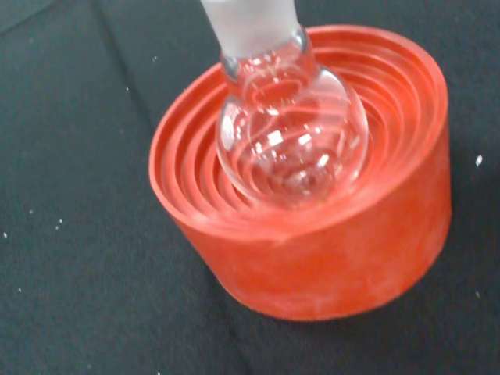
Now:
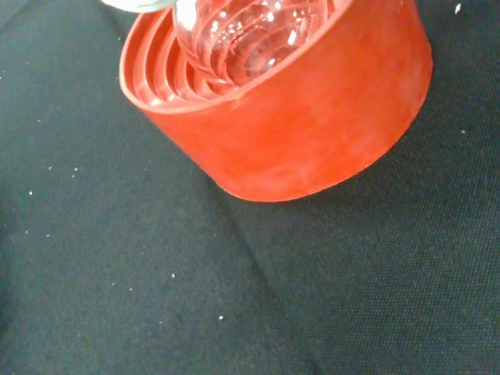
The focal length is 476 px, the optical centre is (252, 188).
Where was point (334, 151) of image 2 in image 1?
[355, 291]
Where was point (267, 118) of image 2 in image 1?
[304, 258]
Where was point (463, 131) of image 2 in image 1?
[478, 294]
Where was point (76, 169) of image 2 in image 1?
[61, 220]
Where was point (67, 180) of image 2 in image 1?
[49, 231]
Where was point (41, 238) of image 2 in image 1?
[11, 291]
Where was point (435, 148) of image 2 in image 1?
[448, 303]
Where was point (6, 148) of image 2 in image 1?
out of view
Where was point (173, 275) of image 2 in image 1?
[158, 373]
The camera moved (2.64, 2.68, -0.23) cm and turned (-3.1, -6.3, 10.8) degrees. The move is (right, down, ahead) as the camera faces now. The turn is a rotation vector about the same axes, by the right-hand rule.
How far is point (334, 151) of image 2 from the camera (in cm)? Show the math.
Same point in image 1: (355, 291)
Lens distortion: small
With the camera's turn undone = (355, 291) rotated by (3.1, 6.3, -10.8) degrees = (426, 241)
Parallax in x = 426 - 334 = 92 px
Pixels from centre = 426 - 252 = 174 px
Depth = (focal length * move right - pixels from centre * move ahead) / parallax = (476 * 2.64 - 174 * (-0.23)) / 92 = (1256.64 - (-40.02)) / 92 = 1296.66 / 92 = 14.1 cm
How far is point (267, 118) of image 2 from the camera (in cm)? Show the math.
Same point in image 1: (304, 258)
Lens distortion: small
With the camera's turn undone = (304, 258) rotated by (3.1, 6.3, -10.8) degrees = (367, 217)
Parallax in x = 367 - 267 = 100 px
Pixels from centre = 367 - 252 = 115 px
Depth = (focal length * move right - pixels from centre * move ahead) / parallax = (476 * 2.64 - 115 * (-0.23)) / 100 = (1256.64 - (-26.45)) / 100 = 1283.09 / 100 = 12.8 cm
